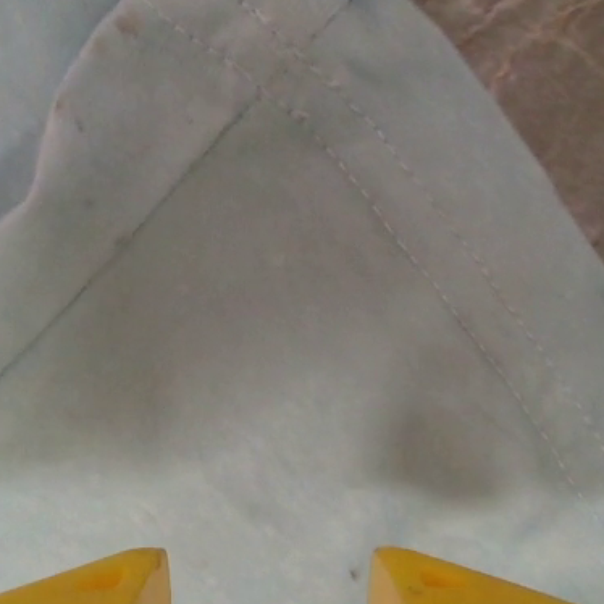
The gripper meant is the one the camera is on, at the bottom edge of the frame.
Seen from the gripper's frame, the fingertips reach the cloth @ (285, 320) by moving 0.002 m right, 0.031 m up and 0.023 m forward.
